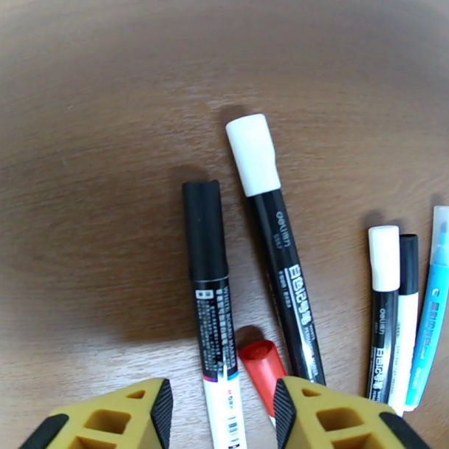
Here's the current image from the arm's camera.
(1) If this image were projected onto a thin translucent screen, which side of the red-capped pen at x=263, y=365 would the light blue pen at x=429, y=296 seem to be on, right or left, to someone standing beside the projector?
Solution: right
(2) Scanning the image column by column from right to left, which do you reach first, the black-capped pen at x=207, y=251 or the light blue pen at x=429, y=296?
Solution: the light blue pen
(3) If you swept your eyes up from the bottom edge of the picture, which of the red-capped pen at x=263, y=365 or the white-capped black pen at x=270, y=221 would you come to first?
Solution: the red-capped pen
